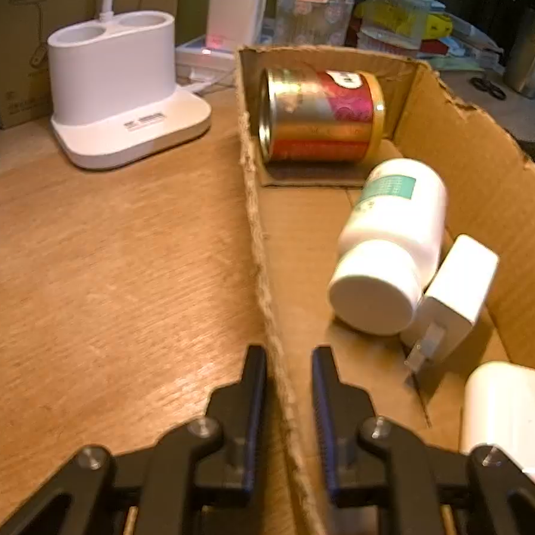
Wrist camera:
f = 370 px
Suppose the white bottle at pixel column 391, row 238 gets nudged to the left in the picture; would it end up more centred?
yes
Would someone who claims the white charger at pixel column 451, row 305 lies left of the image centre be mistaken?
yes
